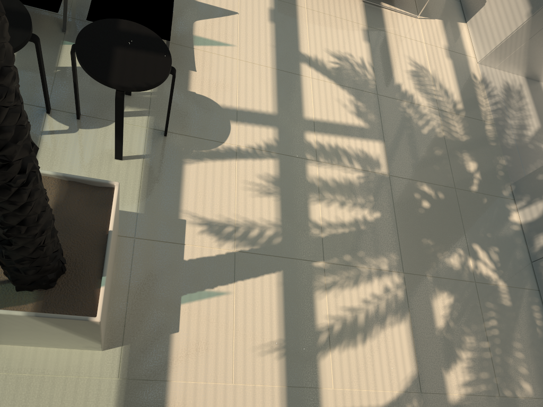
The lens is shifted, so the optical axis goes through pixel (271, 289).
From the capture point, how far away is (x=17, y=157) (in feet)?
5.74

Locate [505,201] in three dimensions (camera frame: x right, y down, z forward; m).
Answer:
(2.65, -1.00, 5.24)

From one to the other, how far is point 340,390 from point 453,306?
151 cm

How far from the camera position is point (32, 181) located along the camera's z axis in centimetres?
193

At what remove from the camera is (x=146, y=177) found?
395cm

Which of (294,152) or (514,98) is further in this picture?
(514,98)

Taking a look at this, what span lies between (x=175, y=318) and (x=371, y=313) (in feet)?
5.63

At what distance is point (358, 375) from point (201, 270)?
1.55 meters

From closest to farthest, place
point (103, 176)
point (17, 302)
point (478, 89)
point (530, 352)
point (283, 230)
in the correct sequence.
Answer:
point (17, 302) < point (103, 176) < point (283, 230) < point (530, 352) < point (478, 89)

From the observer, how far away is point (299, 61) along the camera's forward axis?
511 centimetres

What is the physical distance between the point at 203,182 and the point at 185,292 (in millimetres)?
1076

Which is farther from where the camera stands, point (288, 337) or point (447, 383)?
point (447, 383)

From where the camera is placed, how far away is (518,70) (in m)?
6.29

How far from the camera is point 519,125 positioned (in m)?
5.90

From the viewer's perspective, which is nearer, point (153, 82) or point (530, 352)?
point (153, 82)

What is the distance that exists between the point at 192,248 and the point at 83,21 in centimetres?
255

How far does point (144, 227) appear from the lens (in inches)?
148

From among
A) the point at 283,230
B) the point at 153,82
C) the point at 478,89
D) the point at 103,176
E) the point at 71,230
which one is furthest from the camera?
the point at 478,89

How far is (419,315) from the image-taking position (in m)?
4.25

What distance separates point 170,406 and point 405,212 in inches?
118

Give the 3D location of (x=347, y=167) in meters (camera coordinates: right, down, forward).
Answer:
(0.78, -1.25, 4.71)

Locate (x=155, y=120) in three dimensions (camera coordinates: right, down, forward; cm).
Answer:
(-105, -154, 421)

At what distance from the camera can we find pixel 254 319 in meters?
3.74
